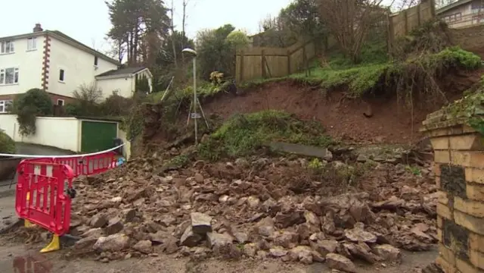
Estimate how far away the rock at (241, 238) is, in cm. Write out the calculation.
Opposite edges: (233, 235), (248, 235)
True size ≈ 20.7 cm
Apparent size = 248 − 233 = 15 px
Focal length ≈ 330 px
Distance from the camera = focal length × true size ÷ apparent size = 330 × 20.7 ÷ 15 = 455.4 cm
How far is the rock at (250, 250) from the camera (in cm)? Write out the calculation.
Opposite edges: (242, 248), (258, 248)
True size ≈ 20.5 cm
Apparent size = 258 − 242 = 16 px
Distance from the camera = focal length × true size ÷ apparent size = 330 × 20.5 ÷ 16 = 422.8 cm
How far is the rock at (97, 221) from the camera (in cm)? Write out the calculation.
Opposite edges: (90, 220), (108, 220)
True size ≈ 28.3 cm
Apparent size = 108 − 90 = 18 px
Distance from the camera = focal length × true size ÷ apparent size = 330 × 28.3 ÷ 18 = 518.8 cm
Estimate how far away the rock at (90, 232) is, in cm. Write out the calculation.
Opposite edges: (81, 235), (102, 233)
True size ≈ 32.0 cm
Apparent size = √((102 − 81)² + (235 − 233)²) = 21 px
Distance from the camera = focal length × true size ÷ apparent size = 330 × 32.0 ÷ 21 = 502.9 cm
